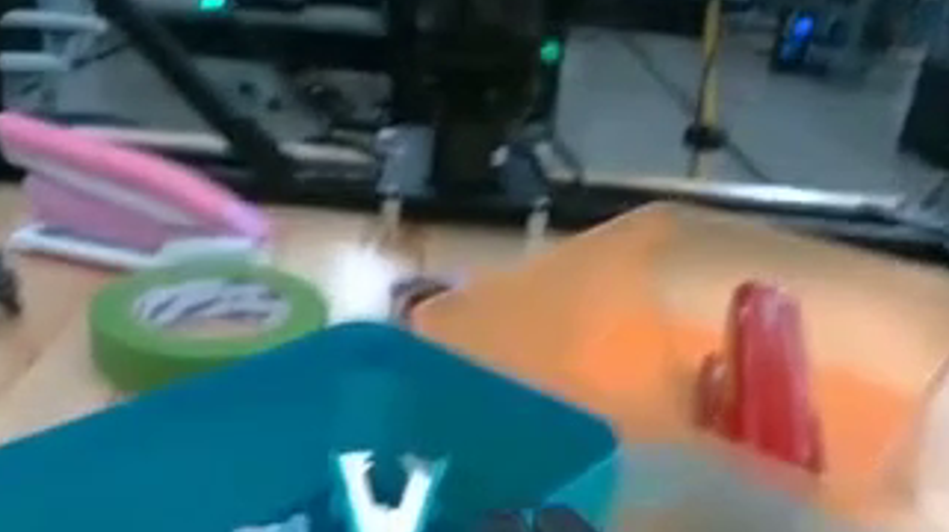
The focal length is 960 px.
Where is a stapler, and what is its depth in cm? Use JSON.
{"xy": [134, 214], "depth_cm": 56.1}
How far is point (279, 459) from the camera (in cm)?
36.5
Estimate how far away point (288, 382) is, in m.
0.359
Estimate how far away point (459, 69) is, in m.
0.665
